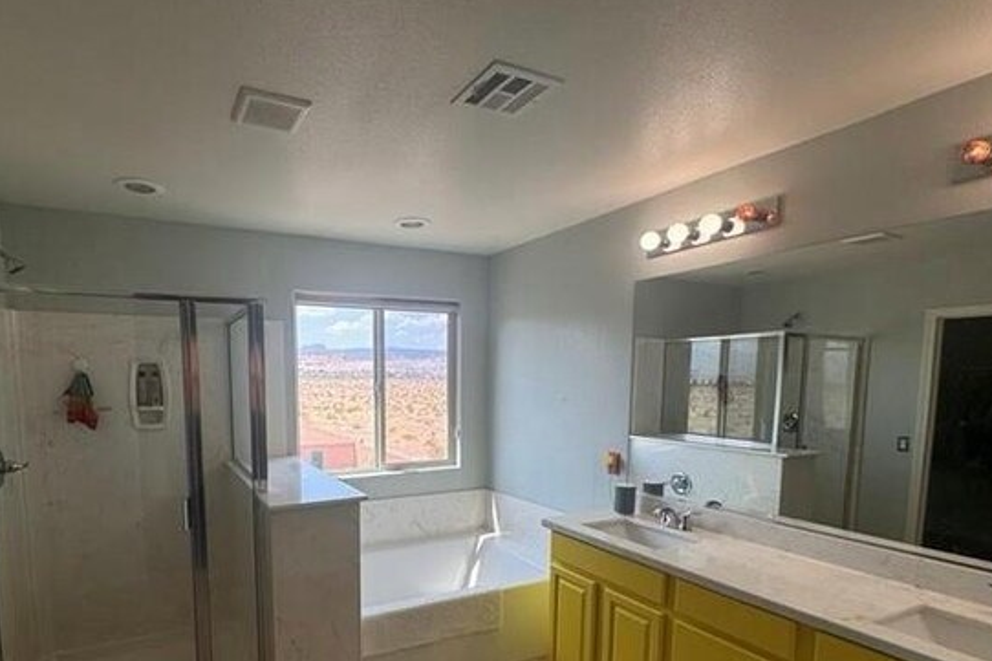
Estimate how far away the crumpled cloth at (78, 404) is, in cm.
296.9
